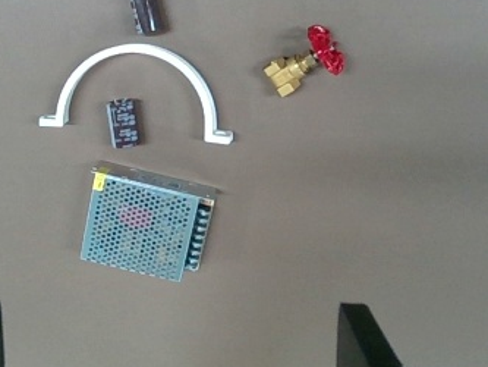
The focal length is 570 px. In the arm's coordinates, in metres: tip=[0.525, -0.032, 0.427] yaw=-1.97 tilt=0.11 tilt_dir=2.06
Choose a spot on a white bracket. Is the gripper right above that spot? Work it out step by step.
White bracket: pixel (216, 135)
Going straight down, the gripper lands at: (225, 105)
Offset right in the picture ≈ -0.008 m
Offset up in the picture ≈ -0.026 m
Picture right, in the arm's axes = (cos(yaw), sin(yaw)) = (cos(-1.97), sin(-1.97)) = (-0.389, -0.921)
Picture up, in the arm's axes = (-sin(yaw), cos(yaw)) = (0.921, -0.389)
Move = offset right × picture right + offset up × picture up = -0.008 × (-0.389, -0.921) + (-0.026) × (0.921, -0.389) = (-0.021, 0.017) m
Target = tip + move = (0.525, -0.032) + (-0.021, 0.017) = (0.504, -0.015) m
Length of the move = √((-0.021)² + 0.017²) = 0.027 m
Lined up (within 0.02 m)? 0.027 ≥ 0.02, so no
